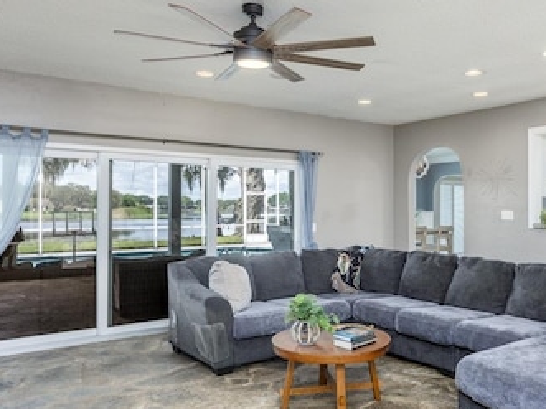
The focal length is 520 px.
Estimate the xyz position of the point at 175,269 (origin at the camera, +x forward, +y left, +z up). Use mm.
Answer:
(5090, 877, -614)

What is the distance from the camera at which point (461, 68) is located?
14.7ft

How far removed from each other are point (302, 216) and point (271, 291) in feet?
5.79

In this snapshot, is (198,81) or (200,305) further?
(198,81)

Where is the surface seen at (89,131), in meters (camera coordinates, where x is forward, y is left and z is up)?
(5.56, 1.78, 0.73)

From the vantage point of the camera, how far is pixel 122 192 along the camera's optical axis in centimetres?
578

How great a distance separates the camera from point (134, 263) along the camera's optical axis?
5.83m

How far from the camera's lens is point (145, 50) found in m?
4.37

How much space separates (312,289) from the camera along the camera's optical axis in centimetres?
544

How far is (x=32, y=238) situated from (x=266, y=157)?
2.66m

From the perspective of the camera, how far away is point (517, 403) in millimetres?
2508

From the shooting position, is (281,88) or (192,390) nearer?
(192,390)

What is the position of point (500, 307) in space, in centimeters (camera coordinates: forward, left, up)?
(405, -190, -86)

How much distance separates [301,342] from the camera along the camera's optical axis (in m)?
3.60

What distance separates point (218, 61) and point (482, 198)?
3.67 meters

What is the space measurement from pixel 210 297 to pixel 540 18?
3204 millimetres

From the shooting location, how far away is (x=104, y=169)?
5667 millimetres

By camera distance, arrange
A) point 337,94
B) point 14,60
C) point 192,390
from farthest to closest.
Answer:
point 337,94 > point 14,60 > point 192,390

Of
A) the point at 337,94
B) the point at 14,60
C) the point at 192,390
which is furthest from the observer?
the point at 337,94

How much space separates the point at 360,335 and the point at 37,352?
10.9 feet

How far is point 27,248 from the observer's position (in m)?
5.39

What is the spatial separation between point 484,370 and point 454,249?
21.1 feet

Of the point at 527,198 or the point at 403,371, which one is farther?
the point at 527,198
